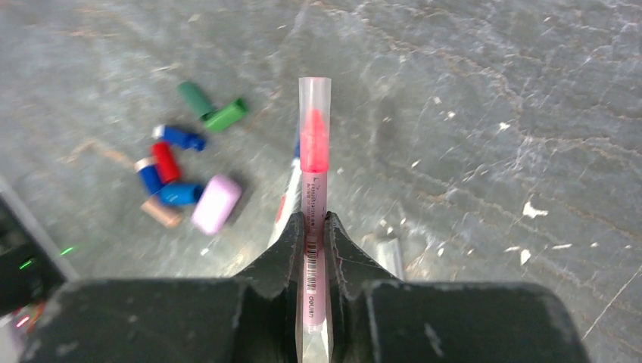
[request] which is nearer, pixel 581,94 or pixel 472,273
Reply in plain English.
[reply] Between pixel 581,94 and pixel 472,273, the one closer to the camera is pixel 581,94.
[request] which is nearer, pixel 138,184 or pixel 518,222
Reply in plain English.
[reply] Between pixel 138,184 and pixel 518,222, the one closer to the camera is pixel 518,222.
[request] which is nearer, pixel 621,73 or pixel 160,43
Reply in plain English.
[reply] Between pixel 621,73 and pixel 160,43, the one closer to the camera is pixel 621,73.
